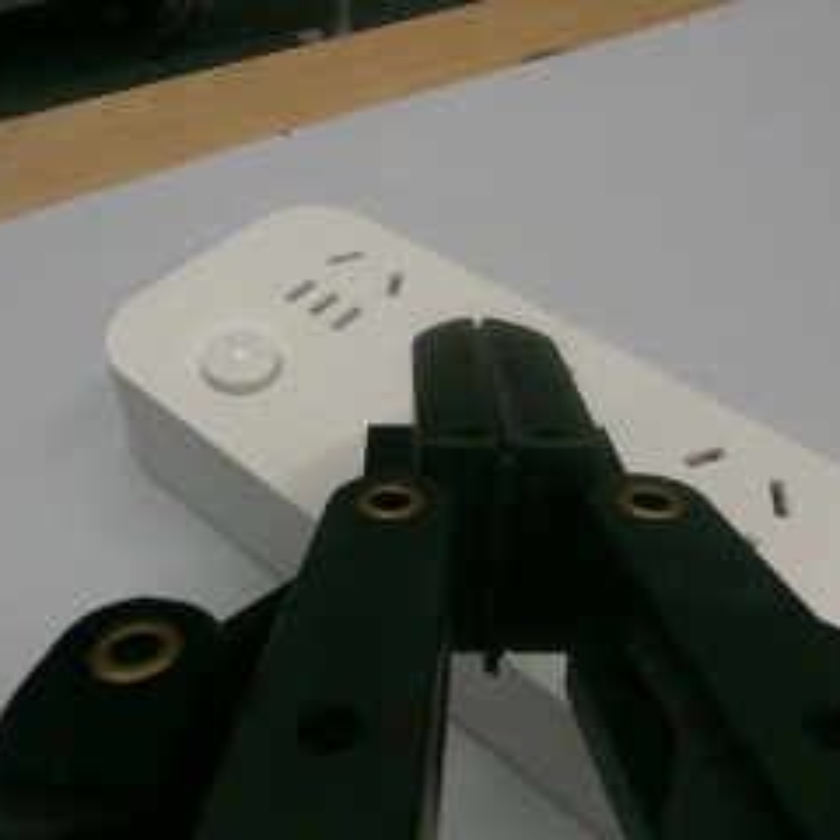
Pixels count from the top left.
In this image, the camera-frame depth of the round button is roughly 5.5 inches.
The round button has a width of 0.6 inches.
